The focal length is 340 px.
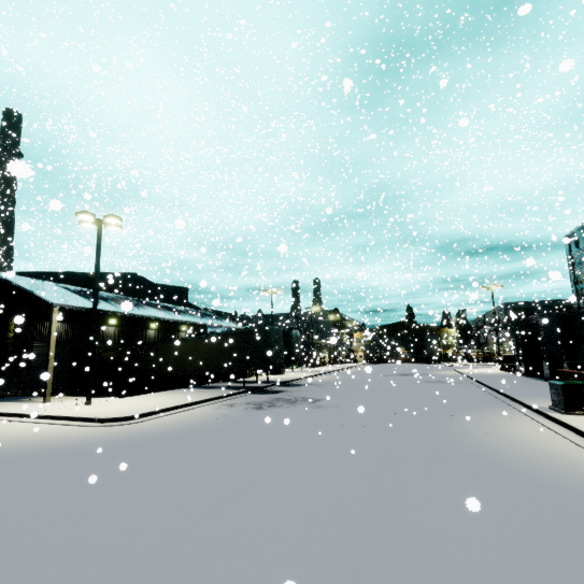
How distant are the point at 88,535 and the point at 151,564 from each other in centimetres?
144

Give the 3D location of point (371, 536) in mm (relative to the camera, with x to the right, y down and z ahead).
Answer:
(1128, 3503, 4837)

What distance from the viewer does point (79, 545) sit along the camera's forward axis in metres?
4.67

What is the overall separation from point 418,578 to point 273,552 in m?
1.80

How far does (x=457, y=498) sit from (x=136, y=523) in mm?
5478

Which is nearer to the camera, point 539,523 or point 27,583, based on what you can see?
point 27,583

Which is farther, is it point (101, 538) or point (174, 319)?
point (174, 319)

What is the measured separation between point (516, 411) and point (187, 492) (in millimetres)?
14237

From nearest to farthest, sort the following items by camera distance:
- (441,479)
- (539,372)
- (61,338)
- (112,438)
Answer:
(441,479) < (112,438) < (61,338) < (539,372)

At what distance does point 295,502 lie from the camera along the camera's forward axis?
5982mm

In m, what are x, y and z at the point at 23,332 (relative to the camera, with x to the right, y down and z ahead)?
(-18.30, 2.87, 22.96)

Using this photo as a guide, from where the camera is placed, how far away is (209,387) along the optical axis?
25.4 m

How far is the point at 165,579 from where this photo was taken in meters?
3.93

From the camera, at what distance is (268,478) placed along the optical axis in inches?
284

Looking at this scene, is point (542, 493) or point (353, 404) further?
point (353, 404)

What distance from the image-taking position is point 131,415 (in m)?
13.8

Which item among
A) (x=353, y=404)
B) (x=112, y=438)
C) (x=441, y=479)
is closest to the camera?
(x=441, y=479)

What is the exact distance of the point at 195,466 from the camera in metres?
8.08

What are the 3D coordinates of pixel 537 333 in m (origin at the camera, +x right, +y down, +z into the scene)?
(19.80, 3.52, 28.15)

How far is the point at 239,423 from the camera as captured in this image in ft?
43.3

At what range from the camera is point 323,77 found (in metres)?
9.68

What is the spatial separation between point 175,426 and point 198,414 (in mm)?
2586

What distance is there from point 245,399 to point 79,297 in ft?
44.5
